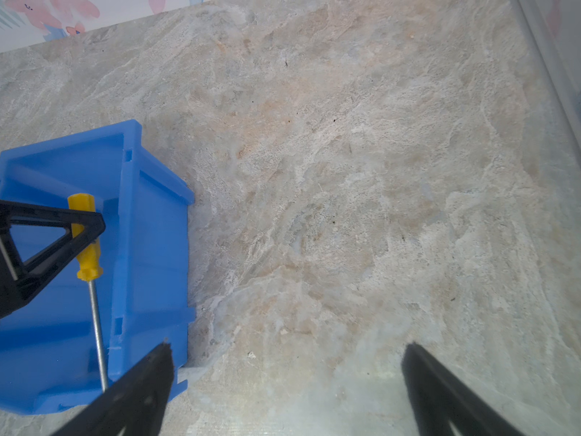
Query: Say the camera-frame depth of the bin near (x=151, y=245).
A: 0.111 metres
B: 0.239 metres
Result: B
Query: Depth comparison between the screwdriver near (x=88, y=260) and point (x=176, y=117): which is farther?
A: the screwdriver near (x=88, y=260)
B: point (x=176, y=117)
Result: B
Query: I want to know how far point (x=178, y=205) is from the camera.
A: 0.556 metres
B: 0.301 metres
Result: B
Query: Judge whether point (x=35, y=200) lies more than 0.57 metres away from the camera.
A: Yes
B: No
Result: B
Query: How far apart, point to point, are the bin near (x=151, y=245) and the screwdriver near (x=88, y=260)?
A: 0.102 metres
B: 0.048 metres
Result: B
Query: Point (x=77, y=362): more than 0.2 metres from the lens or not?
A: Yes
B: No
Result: A
